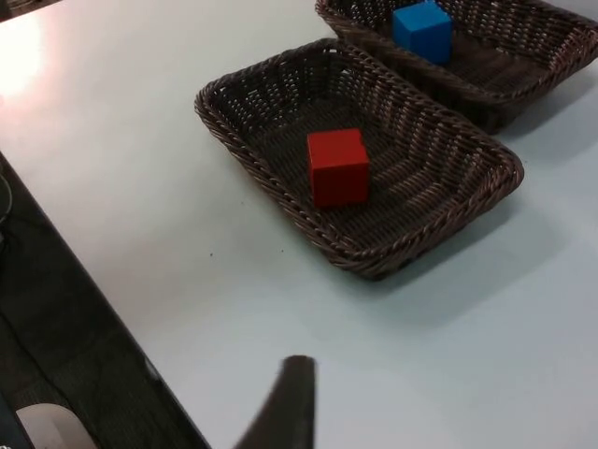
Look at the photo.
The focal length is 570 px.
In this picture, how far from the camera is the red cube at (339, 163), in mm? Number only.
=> 498
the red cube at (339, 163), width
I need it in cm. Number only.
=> 5.1
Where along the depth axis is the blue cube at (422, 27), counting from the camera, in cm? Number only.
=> 62.8
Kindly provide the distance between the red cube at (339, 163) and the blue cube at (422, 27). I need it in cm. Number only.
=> 23.3
